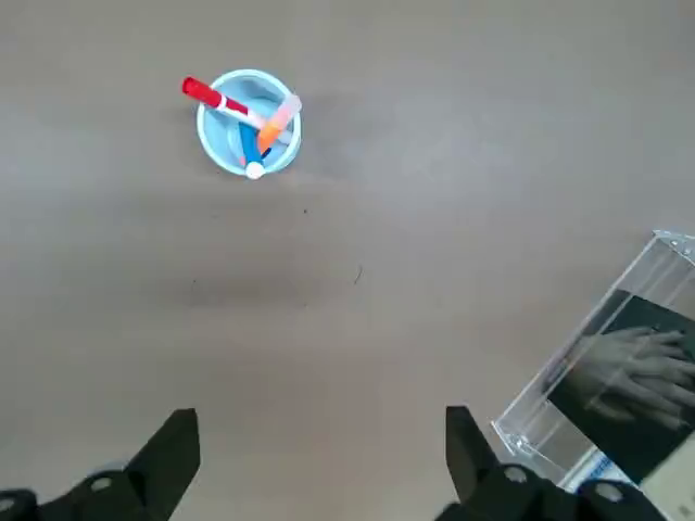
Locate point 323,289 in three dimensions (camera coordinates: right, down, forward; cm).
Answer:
(-3.1, 3.2, 50.0)

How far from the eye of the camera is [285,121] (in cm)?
36.8

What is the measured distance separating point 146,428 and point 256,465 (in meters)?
0.148

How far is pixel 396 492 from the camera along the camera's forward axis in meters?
0.557

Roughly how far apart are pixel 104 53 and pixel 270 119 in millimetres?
223

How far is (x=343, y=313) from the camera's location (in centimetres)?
50.6

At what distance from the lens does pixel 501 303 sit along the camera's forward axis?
1.674 ft

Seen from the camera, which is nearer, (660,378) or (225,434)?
(660,378)

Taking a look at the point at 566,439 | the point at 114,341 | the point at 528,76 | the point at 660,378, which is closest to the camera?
the point at 660,378

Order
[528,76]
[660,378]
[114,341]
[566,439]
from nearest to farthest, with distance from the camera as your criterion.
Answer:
1. [660,378]
2. [528,76]
3. [114,341]
4. [566,439]

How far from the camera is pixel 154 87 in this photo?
0.452 metres

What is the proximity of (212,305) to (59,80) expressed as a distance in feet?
0.959

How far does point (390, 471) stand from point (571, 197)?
412 millimetres

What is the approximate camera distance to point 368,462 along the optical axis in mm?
547

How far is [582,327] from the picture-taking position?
0.521 meters

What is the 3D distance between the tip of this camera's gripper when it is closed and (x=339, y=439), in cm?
42.0

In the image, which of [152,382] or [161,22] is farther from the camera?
[152,382]

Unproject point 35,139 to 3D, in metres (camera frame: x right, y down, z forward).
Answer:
(-0.345, -0.135, 0.458)

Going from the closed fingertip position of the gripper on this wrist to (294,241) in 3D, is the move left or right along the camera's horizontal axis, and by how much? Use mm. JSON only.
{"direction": "left", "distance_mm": 54}

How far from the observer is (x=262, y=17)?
1.449 feet

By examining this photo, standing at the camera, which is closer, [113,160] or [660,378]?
[660,378]

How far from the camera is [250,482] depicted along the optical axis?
21.54 inches

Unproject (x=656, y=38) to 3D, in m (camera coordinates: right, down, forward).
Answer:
(0.336, -0.245, 0.456)

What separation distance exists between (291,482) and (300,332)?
20.9 centimetres

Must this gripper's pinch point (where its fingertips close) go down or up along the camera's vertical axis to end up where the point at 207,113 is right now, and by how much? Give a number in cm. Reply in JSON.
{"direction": "up", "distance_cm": 18.7}

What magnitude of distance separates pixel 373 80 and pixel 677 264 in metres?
0.426

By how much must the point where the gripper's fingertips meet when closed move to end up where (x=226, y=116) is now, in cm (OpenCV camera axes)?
(-10.7, -19.3, 24.1)
